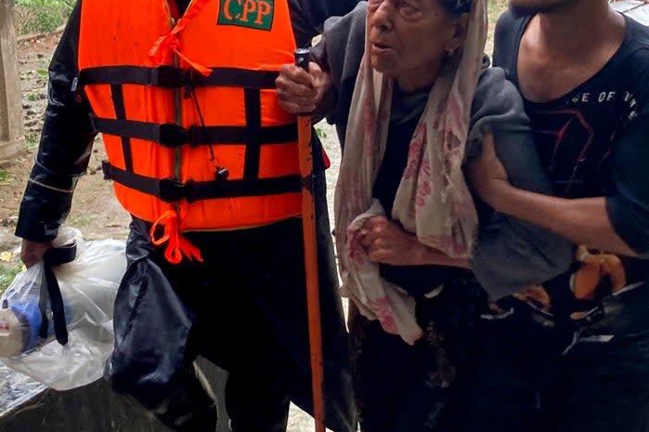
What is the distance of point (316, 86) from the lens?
2471 millimetres

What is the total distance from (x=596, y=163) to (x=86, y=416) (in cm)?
173

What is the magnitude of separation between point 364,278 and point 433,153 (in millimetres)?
343

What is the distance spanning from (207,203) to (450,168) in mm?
725

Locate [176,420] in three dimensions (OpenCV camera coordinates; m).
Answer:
(-0.39, 0.54, 2.79)

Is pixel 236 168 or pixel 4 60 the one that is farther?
pixel 4 60

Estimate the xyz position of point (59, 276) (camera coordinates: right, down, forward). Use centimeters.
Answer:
(-77, 17, 310)

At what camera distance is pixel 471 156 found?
2.21 m

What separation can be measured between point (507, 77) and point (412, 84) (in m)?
0.23

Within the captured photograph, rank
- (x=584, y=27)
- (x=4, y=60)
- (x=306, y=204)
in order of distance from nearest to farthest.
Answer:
(x=584, y=27), (x=306, y=204), (x=4, y=60)

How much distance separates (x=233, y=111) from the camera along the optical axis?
2631 millimetres

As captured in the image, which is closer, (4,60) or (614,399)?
(614,399)

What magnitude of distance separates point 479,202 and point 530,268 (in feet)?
0.60

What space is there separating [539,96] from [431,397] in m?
0.74

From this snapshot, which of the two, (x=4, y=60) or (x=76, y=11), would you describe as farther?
(x=4, y=60)

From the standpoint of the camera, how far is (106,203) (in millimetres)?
8600

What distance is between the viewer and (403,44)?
86.4 inches

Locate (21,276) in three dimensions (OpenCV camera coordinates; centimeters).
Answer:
(-88, 17, 309)

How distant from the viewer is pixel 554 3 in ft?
7.17

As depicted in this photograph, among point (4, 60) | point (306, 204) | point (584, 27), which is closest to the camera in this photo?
point (584, 27)

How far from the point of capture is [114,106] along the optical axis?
2.75 metres

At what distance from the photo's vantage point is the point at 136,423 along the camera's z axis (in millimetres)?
3467

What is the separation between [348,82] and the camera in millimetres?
2431
